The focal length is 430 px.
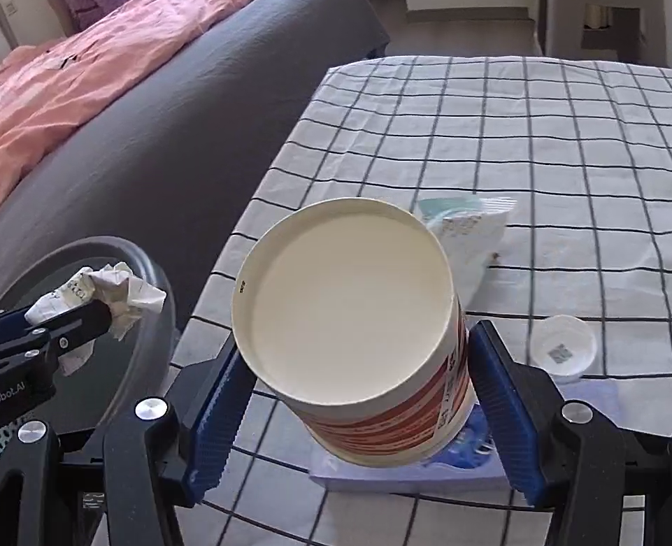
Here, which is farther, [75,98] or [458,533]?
[75,98]

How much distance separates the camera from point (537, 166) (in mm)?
323

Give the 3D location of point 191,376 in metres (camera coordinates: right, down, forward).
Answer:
(-0.033, 0.024, 0.094)

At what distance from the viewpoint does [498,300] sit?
0.257 metres

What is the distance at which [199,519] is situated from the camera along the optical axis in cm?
20.8

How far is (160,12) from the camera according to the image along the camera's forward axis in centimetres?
80.2

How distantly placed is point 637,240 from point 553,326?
9.9 centimetres

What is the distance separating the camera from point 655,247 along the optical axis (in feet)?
0.786

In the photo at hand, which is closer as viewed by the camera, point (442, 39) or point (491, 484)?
point (491, 484)

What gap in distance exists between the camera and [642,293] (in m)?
0.223

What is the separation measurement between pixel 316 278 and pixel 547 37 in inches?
39.01

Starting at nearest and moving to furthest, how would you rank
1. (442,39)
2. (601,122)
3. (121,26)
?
(601,122), (121,26), (442,39)

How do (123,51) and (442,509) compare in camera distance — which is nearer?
(442,509)

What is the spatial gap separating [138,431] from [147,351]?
0.721ft

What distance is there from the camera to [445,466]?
17.5 cm

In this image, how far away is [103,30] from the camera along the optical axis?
3.007 ft

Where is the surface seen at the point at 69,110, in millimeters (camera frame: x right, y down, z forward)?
(-415, -232, 533)

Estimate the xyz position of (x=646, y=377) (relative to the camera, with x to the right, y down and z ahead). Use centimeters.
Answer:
(17.4, 6.6, 19.3)

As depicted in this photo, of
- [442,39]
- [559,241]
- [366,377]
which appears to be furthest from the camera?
[442,39]

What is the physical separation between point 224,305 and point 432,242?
231 mm

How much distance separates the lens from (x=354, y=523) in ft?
0.637

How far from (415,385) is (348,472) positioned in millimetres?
118

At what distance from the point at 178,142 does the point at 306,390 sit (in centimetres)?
55.7
